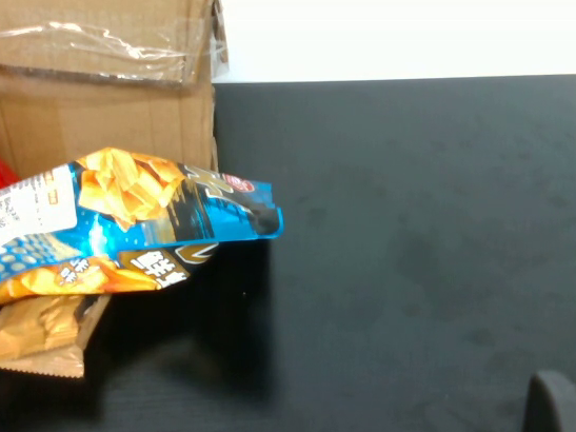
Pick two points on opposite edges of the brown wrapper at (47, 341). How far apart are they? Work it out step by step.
Actual size ≈ 4.6 cm
Endpoints: (47, 296), (47, 374)
Apparent size = 374 − 296 = 78 px
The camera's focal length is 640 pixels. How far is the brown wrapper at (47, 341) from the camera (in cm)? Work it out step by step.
Distance = focal length × actual size ÷ apparent size = 640 × 4.6 ÷ 78 = 37.7 cm
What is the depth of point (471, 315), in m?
0.416
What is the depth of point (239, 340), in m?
0.388
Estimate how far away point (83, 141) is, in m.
0.429
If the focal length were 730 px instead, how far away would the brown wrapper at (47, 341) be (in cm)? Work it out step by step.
Distance = focal length × actual size ÷ apparent size = 730 × 4.6 ÷ 78 = 43.1 cm
